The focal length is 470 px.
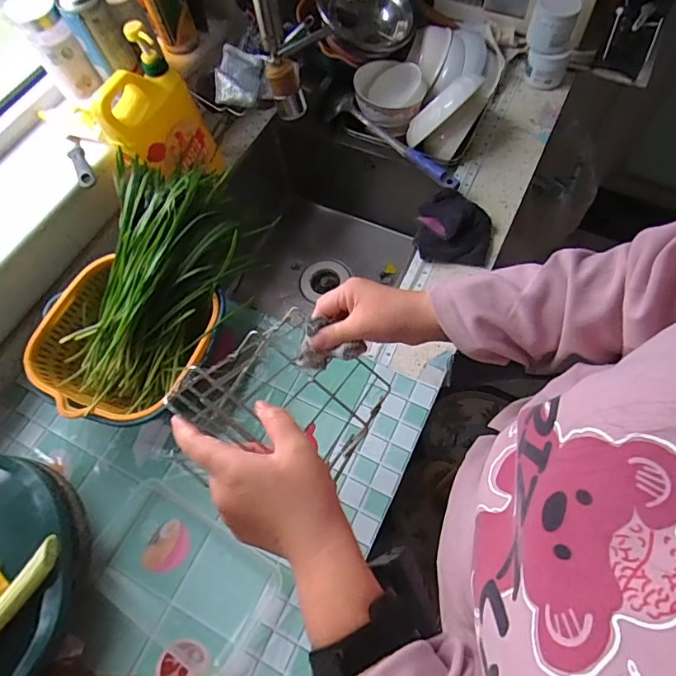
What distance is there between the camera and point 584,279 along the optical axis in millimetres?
379

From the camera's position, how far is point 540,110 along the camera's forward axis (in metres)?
0.88

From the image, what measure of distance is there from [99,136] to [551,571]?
31.87 inches

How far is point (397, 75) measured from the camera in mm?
837

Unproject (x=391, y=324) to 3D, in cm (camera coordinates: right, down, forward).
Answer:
(5.1, -1.3, 43.7)

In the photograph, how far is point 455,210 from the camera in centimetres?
74.9

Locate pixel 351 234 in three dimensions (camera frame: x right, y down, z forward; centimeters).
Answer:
(3.4, -24.4, 109.2)

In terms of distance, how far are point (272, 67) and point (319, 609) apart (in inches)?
24.89

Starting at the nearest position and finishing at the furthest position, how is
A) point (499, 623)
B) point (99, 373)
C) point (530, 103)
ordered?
point (499, 623)
point (99, 373)
point (530, 103)

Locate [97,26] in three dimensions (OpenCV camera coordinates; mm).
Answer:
(-329, -430, 656)

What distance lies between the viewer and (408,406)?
2.294 feet

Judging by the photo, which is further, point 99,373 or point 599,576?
point 99,373

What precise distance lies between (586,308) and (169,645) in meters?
0.61

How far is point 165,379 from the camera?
0.70 meters

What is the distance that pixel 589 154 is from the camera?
0.98 metres

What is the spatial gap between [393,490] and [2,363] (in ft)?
2.03

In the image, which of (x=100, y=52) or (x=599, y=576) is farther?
(x=100, y=52)

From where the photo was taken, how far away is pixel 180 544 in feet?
2.16

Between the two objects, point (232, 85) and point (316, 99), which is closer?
point (232, 85)

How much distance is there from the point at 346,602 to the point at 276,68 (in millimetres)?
630

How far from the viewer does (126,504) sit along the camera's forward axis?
689 mm

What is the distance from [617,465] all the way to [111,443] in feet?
2.29

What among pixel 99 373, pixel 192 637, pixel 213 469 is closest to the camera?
pixel 213 469
